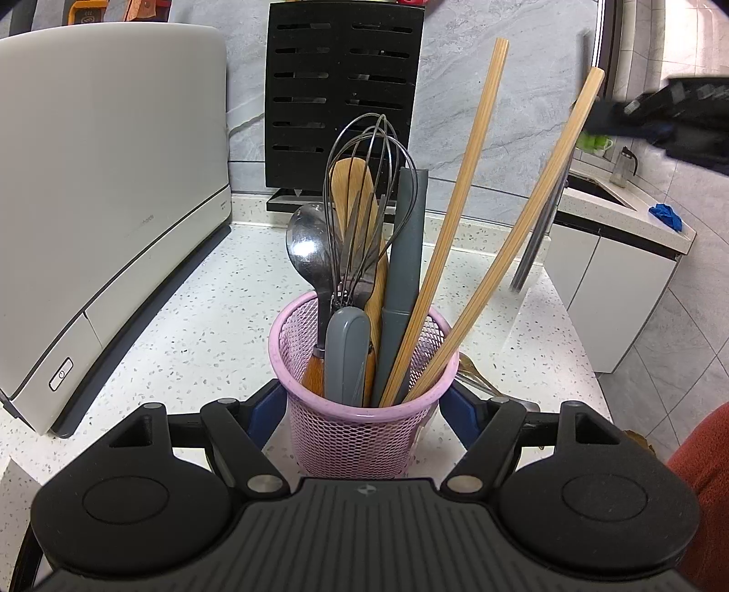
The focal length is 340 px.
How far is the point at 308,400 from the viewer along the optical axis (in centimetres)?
11.9

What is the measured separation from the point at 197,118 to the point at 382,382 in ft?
1.090

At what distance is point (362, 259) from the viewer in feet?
0.494

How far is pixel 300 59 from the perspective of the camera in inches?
11.01

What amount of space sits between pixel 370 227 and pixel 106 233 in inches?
8.43

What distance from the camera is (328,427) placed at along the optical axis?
4.80 inches

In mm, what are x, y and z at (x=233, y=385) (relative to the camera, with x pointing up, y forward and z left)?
(-62, 240, 100)

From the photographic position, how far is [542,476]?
0.058 meters

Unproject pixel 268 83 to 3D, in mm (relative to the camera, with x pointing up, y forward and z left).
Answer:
(236, 296, 104)

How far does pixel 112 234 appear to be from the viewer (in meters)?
0.214

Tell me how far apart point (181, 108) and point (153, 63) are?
6.7cm

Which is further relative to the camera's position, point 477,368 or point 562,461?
point 477,368

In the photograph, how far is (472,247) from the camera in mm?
431

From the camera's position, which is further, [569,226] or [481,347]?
[569,226]

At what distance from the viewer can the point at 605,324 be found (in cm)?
106.9

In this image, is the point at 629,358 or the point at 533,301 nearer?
the point at 533,301

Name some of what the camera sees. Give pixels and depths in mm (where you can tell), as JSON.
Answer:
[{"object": "large white appliance", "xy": [105, 182], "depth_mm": 190}, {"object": "steel spoon", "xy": [307, 255], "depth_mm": 159}, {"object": "wooden spatula", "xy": [351, 176]}, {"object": "grey marble wall", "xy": [501, 114], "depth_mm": 333}, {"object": "black slotted knife block", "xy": [341, 91], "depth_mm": 299}, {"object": "grey rounded handle", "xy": [346, 355], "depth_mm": 133}]

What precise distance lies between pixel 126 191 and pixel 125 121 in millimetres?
60
